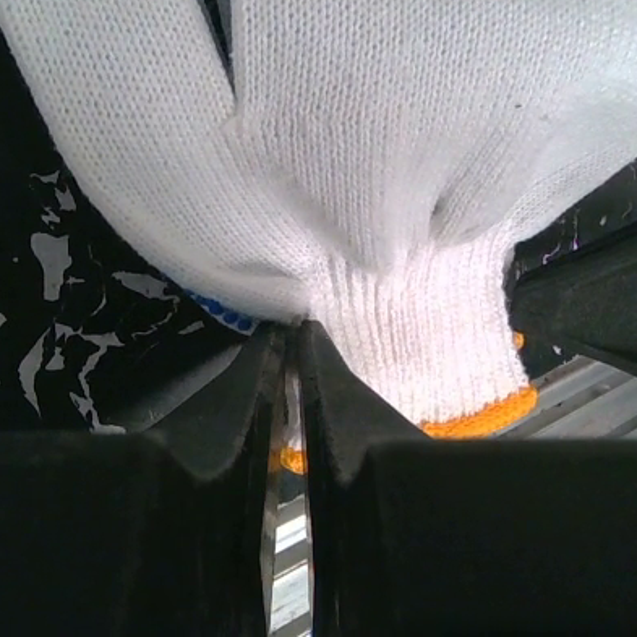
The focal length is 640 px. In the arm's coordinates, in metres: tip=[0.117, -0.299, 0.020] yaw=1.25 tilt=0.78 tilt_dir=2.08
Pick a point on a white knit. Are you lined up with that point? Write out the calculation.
White knit: pixel (453, 65)
Going straight down, the gripper lands at: (267, 317)
Error right in the picture: about 0.016 m
Error up in the picture: about 0.060 m
Picture right, in the arm's axes = (cos(yaw), sin(yaw)) = (cos(1.25), sin(1.25)) = (0.315, 0.949)
Picture up, in the arm's axes = (-sin(yaw), cos(yaw)) = (-0.949, 0.315)
Move = error right * picture right + error up * picture up = 0.016 * (0.315, 0.949) + 0.060 * (-0.949, 0.315) = (-0.052, 0.034) m
Target = tip + move = (0.117, -0.299) + (-0.052, 0.034) = (0.065, -0.265) m
Distance to move = sqrt((-0.052)^2 + 0.034^2) = 0.062 m
Lined up (within 0.02 m)? 0.062 >= 0.02, so no
